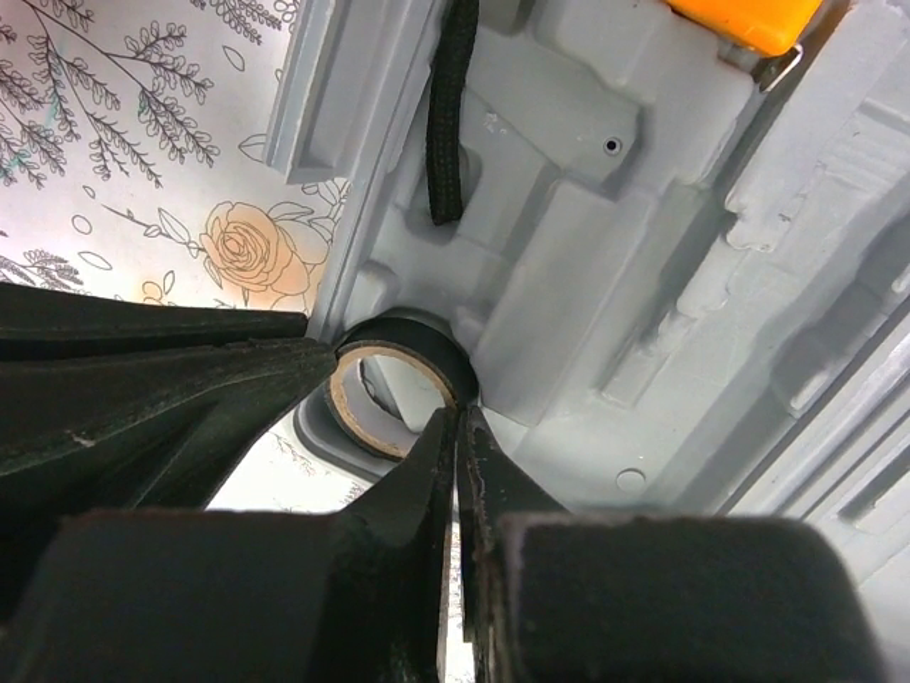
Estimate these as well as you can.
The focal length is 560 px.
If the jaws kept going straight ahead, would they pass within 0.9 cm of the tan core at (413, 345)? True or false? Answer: false
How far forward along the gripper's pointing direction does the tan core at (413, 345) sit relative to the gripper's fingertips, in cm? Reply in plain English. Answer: Estimated 1.0 cm.
